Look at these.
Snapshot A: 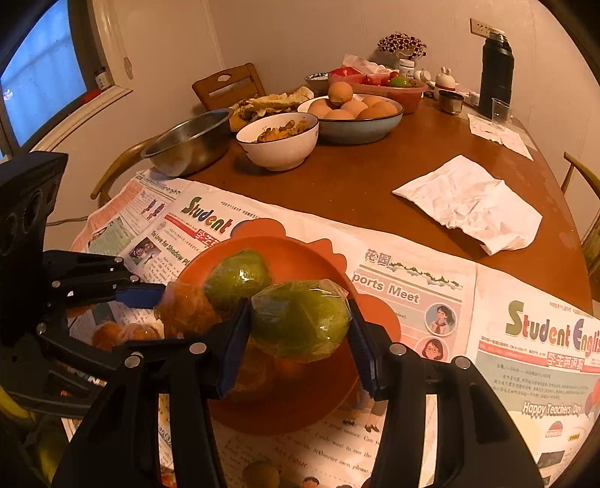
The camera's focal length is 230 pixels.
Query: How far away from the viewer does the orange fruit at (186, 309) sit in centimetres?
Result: I'd estimate 12.5 cm.
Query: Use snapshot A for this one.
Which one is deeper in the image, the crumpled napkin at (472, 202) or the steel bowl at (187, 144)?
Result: the steel bowl
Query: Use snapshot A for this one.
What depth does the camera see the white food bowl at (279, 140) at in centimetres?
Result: 24.6 cm, roughly.
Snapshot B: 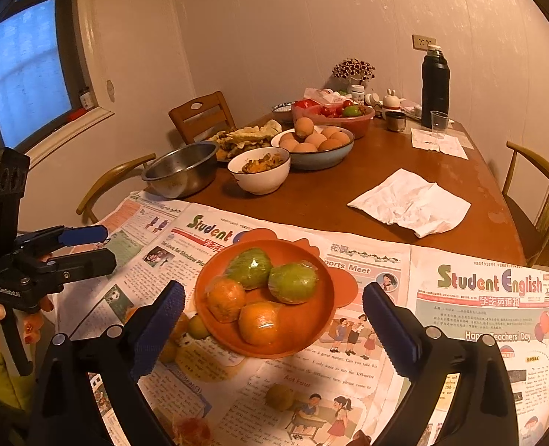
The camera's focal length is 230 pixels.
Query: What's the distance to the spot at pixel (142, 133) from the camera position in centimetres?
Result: It's 103.0 cm away.
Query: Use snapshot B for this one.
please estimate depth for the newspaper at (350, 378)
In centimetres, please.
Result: Its depth is about 15.7 cm.
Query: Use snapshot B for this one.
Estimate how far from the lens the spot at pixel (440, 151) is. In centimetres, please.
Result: That's 45.4 cm.
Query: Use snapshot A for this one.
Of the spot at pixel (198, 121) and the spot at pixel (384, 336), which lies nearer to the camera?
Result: The spot at pixel (384, 336) is closest.
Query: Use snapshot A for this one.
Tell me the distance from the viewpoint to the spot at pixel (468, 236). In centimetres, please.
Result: It's about 18.4 cm away.
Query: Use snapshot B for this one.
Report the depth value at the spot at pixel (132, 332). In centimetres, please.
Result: About 6.7 cm.
